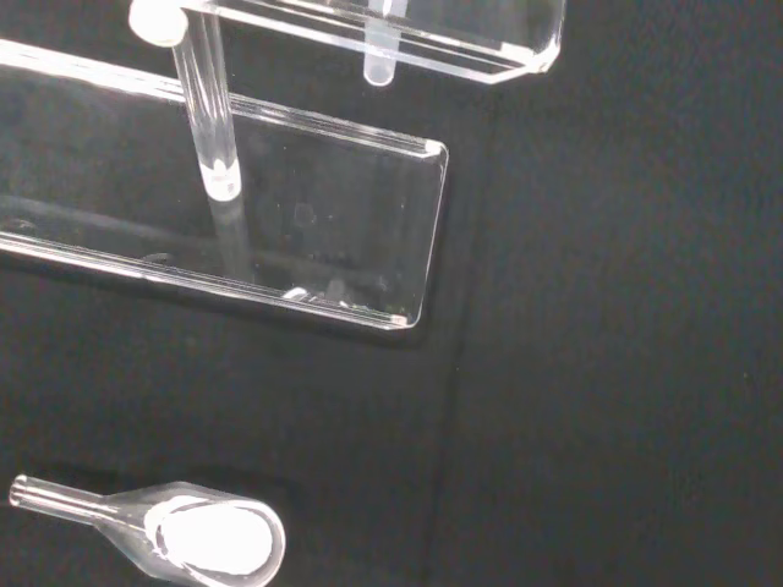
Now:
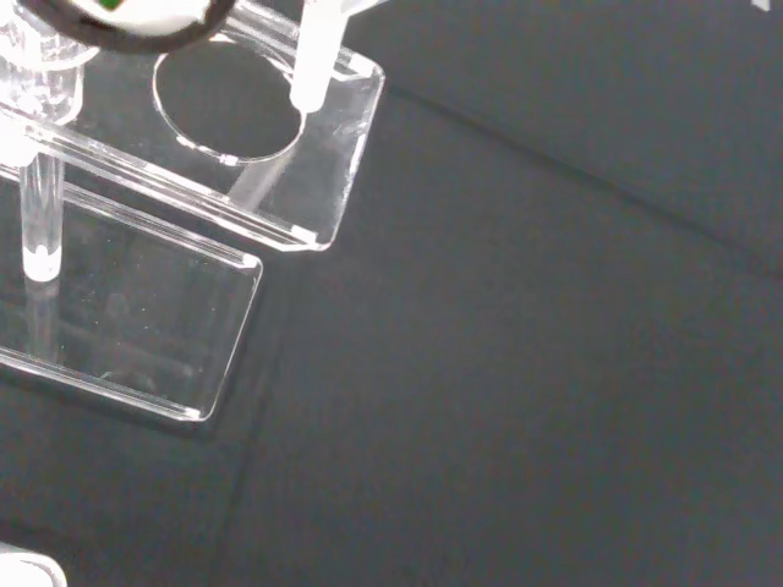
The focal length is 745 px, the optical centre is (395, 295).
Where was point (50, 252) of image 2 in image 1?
[228, 166]
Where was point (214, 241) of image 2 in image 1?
[391, 131]
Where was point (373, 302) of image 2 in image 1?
[580, 174]
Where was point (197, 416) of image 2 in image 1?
[404, 323]
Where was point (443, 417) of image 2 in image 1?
[683, 295]
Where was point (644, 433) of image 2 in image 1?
out of view
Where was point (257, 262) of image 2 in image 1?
[441, 147]
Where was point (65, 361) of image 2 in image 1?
[263, 280]
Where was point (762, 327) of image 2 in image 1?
out of view
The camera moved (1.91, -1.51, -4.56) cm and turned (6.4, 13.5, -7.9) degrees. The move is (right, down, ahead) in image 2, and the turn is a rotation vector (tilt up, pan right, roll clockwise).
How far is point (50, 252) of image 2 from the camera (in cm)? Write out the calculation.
In image 1: (228, 166)
Lens distortion: small
With the camera's turn undone = (228, 166) rotated by (-6.4, -13.5, 7.9) degrees = (50, 208)
Parallax in y = 208 - 252 = -44 px
Pixels from centre = 208 - 295 = -87 px
Depth = (focal length * move down - pixels from centre * move ahead) / parallax = (745 * (-1.51) - (-87) * (-4.56)) / (-44) = (-1124.95 - 396.72) / (-44) = -1521.67 / (-44) = 34.6 cm
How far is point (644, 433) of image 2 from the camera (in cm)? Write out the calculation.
In image 1: out of view, so can't triangulate
Estimated depth: about 48.4 cm
